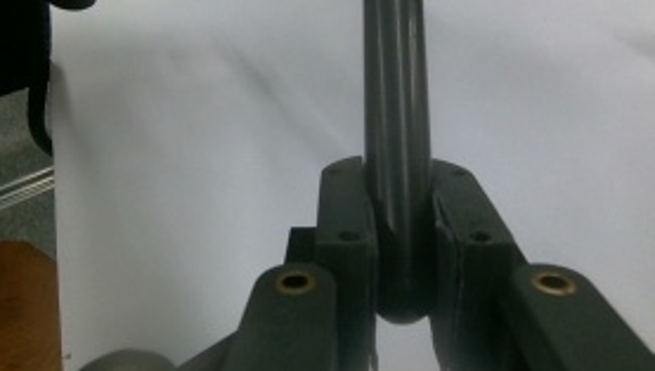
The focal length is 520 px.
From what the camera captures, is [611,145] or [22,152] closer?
[611,145]

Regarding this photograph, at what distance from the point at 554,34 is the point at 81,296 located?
0.28 meters

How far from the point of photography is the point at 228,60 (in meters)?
0.32

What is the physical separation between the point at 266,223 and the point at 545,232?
11.5 centimetres

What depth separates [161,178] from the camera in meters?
0.26

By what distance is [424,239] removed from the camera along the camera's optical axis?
86mm

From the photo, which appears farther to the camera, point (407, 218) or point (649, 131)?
point (649, 131)

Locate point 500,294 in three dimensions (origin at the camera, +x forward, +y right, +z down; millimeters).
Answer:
(71, 24, 15)

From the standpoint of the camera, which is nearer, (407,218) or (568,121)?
(407,218)

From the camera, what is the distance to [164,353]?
191 millimetres

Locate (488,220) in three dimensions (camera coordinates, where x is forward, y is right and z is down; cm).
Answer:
(7.7, 2.4, 0.5)

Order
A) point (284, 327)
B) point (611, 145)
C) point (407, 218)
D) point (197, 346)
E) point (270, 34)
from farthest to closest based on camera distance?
point (270, 34) → point (611, 145) → point (197, 346) → point (407, 218) → point (284, 327)

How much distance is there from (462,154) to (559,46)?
10.5cm

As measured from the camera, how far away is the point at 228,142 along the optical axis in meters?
0.27

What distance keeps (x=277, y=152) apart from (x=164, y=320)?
96 mm

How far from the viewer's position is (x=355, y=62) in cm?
30.1

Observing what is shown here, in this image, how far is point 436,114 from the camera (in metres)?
0.26

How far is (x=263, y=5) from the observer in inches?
14.42

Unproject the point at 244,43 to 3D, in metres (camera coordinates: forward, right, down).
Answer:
(0.334, -0.054, -0.093)

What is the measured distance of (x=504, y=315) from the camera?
0.07 m

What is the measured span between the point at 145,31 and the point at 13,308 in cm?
19.8

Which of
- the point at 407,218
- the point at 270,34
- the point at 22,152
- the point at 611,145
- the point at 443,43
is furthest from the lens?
the point at 22,152

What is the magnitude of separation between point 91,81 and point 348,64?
16.6 centimetres
